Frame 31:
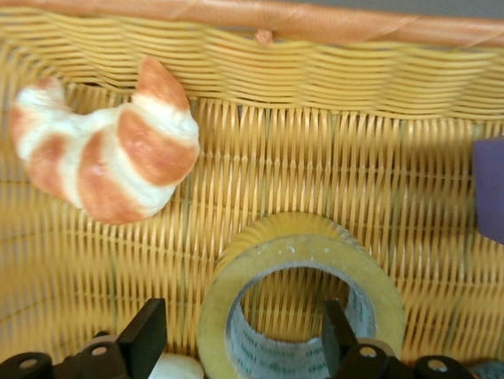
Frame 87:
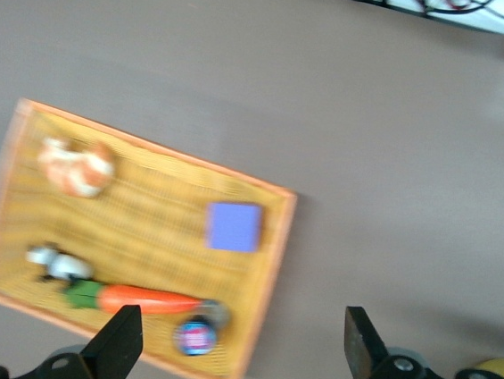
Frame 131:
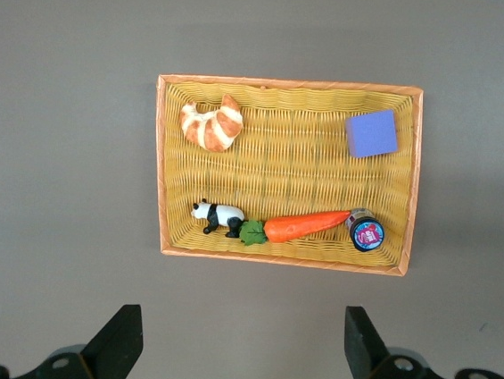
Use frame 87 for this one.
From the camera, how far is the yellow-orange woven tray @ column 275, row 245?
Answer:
17.4 inches
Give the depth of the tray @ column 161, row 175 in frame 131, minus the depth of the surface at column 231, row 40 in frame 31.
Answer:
15.4 inches
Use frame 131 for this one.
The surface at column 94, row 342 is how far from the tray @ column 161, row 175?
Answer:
17.9 inches
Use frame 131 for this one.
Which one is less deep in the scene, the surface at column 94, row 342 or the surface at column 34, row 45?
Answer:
The surface at column 94, row 342
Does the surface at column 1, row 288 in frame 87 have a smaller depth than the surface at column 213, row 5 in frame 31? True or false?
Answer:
False
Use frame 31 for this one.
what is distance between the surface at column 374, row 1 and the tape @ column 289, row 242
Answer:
6.0 inches
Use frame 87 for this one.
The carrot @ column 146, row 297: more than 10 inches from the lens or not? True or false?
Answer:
True
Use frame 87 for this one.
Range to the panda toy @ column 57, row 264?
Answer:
20.3 inches
